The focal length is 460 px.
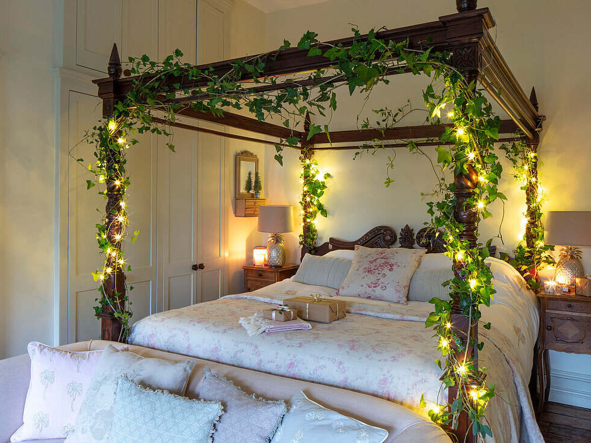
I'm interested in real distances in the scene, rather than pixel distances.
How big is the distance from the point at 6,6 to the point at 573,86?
429cm

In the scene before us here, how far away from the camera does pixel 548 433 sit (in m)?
3.23

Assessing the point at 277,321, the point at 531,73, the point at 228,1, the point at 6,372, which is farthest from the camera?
the point at 228,1

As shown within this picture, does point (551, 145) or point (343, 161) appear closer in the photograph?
point (551, 145)

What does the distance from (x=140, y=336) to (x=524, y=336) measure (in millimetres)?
2439

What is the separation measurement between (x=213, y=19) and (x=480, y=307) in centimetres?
374

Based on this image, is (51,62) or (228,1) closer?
(51,62)

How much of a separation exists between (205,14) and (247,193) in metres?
1.87

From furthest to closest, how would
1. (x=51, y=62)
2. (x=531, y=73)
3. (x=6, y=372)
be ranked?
(x=531, y=73), (x=51, y=62), (x=6, y=372)

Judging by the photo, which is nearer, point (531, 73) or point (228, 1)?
point (531, 73)

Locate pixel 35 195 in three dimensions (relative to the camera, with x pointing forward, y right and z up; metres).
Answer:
(3.25, -1.80, 0.18)

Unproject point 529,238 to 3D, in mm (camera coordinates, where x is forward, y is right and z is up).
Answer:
(3879, 1969, -143)

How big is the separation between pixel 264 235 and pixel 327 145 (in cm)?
131

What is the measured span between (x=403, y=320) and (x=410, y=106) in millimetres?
2470

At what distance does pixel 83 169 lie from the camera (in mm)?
3472

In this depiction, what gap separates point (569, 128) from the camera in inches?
151

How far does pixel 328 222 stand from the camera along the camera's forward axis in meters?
4.99

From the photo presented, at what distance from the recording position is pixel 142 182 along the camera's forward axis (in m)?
3.98

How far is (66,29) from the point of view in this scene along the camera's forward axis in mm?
3369

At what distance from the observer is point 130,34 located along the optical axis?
153 inches

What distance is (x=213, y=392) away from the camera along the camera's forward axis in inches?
74.5

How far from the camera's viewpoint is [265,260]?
5.11 metres

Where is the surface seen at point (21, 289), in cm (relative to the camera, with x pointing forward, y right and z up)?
(318, -186, -47)
